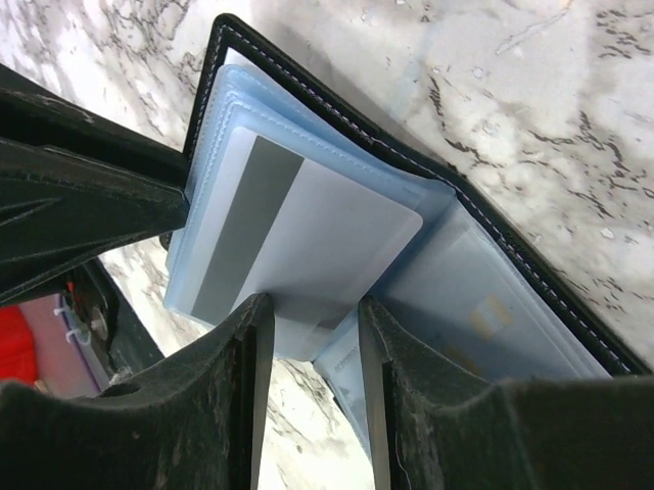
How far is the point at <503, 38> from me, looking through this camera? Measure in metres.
0.104 metres.
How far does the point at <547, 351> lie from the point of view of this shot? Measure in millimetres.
108 millimetres.
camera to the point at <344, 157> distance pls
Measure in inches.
4.4 inches.
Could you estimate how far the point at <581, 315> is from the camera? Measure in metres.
0.103 metres.
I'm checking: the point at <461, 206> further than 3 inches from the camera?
Yes.
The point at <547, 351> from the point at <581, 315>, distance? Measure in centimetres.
1.2 centimetres.
